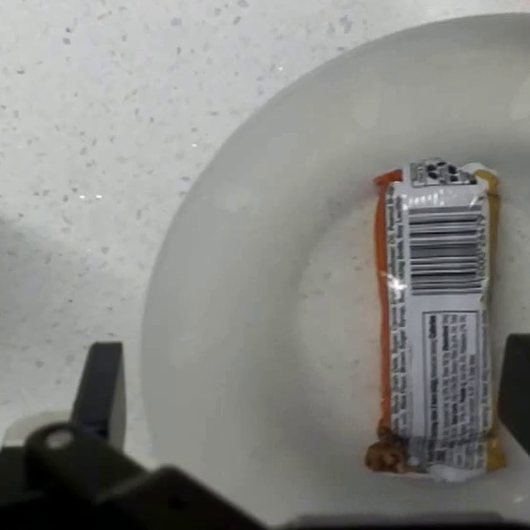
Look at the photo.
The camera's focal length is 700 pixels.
How wide is the barcode at (446, 228), for grasping purposes in m?

~0.027 meters

